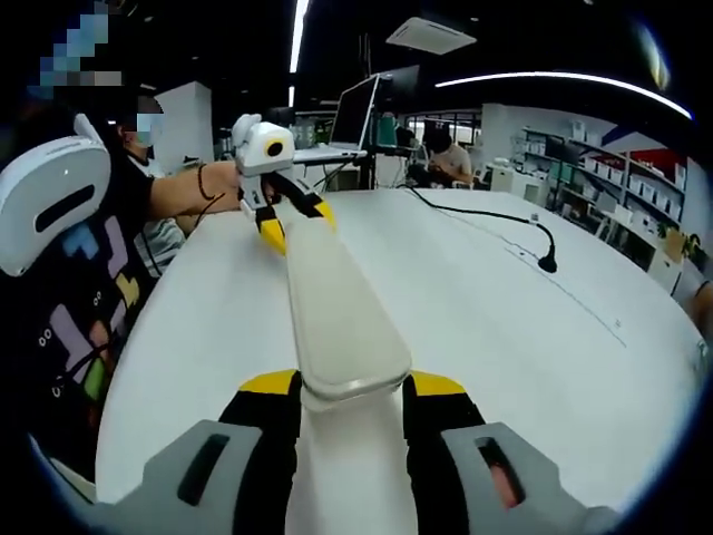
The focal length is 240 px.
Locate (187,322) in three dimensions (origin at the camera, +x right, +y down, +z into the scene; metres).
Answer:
(-0.174, 0.058, 0.197)

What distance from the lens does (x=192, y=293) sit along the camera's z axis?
23.9 cm

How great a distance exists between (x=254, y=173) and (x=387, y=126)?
1.670 meters

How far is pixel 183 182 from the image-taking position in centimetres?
33.5

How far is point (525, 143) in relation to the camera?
3.392 meters

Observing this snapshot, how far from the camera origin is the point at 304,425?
4.87 inches

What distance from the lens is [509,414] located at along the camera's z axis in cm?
11.6

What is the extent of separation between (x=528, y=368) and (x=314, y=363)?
0.181 m

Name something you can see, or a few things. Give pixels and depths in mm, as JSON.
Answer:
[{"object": "monitor", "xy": [359, 109], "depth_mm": 585}]

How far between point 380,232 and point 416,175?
6.523ft

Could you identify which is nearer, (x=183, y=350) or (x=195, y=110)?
(x=183, y=350)

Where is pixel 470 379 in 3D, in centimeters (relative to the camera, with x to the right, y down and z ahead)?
(9.0, 8.7, 15.0)

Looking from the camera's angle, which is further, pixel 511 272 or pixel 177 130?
pixel 177 130

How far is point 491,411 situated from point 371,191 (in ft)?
2.115

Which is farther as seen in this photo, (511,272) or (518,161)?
(518,161)

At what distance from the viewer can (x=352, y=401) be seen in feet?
0.312

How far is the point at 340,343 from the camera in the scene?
0.115m

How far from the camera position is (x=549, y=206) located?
9.198 feet
